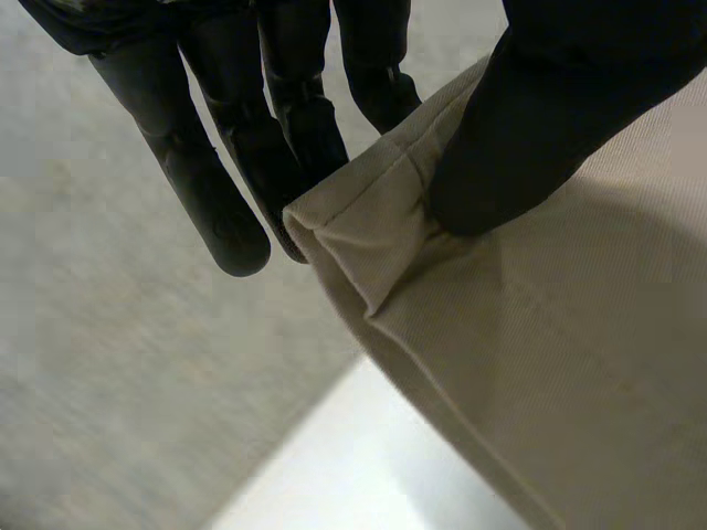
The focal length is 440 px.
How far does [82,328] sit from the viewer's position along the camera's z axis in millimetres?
496

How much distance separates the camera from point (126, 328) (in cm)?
50.8

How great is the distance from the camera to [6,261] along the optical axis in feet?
1.564

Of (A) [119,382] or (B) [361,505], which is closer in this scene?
(B) [361,505]

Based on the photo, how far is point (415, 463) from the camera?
1.052ft

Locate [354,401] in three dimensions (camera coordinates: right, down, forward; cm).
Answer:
(-0.1, 14.9, 48.6)

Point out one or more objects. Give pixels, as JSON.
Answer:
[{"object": "cloth", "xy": [376, 239]}]

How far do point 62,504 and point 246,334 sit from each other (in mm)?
281

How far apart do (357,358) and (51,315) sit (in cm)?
36.4

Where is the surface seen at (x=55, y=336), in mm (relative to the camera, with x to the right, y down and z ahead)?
(-340, 77, 490)

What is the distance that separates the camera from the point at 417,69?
0.594 m

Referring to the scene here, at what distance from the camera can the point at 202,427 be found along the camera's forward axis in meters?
0.531

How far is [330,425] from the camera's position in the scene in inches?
19.10

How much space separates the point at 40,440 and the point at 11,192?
281 millimetres

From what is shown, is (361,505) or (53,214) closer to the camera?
(361,505)

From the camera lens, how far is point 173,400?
522 millimetres

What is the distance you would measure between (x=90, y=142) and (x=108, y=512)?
43.4 centimetres
